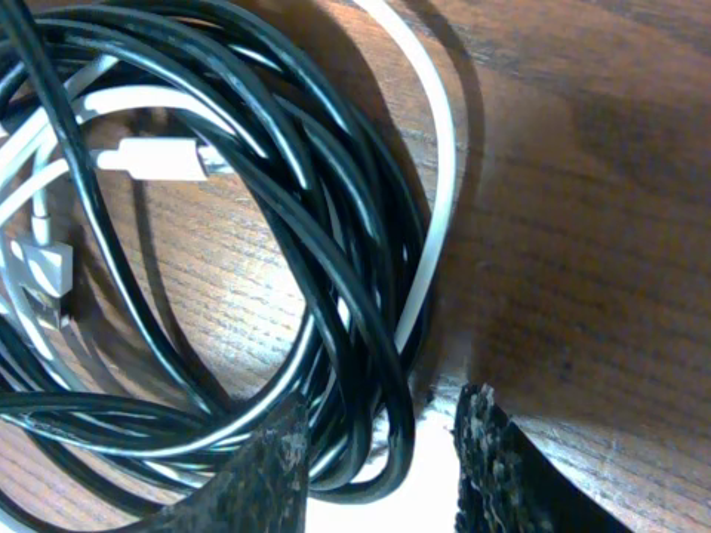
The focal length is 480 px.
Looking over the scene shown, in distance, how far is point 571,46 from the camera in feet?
0.260

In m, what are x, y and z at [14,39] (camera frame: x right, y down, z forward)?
(-0.064, -0.043, 0.092)

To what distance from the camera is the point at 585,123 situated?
8.1 cm

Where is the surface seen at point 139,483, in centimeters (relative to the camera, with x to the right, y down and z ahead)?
(-6.2, 6.2, 14.0)

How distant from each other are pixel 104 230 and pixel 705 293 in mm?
121

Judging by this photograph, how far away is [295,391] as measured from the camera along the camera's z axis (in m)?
0.095

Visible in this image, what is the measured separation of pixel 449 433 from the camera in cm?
10.4

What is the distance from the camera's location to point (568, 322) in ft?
0.293

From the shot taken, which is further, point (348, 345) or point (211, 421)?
point (211, 421)

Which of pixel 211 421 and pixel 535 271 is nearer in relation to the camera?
pixel 535 271

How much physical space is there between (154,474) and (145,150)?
8.3 cm

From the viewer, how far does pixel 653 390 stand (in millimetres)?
86

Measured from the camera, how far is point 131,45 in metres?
0.091

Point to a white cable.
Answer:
(446, 165)

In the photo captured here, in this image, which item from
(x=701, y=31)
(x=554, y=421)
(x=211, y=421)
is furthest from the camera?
(x=211, y=421)

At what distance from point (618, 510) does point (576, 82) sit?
83mm

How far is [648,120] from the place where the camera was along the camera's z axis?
78 mm
